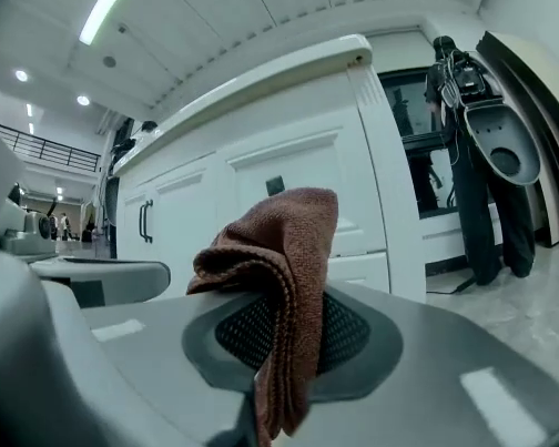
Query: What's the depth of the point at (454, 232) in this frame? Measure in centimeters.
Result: about 76.9 centimeters
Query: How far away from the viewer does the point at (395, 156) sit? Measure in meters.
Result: about 0.191 meters
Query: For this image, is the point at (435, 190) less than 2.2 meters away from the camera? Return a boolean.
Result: true
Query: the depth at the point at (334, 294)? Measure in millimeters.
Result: about 80 millimeters
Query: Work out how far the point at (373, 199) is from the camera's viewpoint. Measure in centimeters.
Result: about 21.1 centimeters
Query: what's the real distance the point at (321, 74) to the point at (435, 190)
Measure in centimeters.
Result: about 144.6 centimeters
